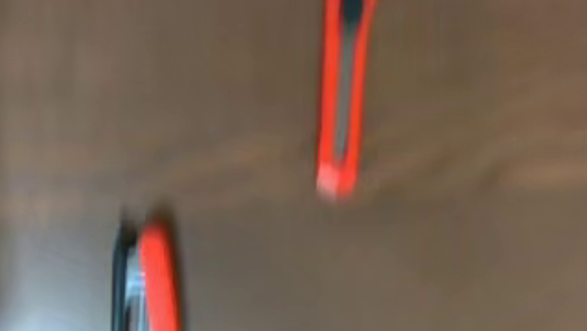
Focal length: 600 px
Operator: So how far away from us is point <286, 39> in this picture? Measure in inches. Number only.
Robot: 14.0
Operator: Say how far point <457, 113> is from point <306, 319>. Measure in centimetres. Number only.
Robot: 15.8
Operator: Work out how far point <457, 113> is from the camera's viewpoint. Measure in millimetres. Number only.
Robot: 380
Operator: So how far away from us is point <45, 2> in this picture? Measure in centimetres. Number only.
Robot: 32.5
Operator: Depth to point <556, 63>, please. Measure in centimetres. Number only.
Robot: 39.4
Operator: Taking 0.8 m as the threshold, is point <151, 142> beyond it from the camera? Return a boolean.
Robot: False
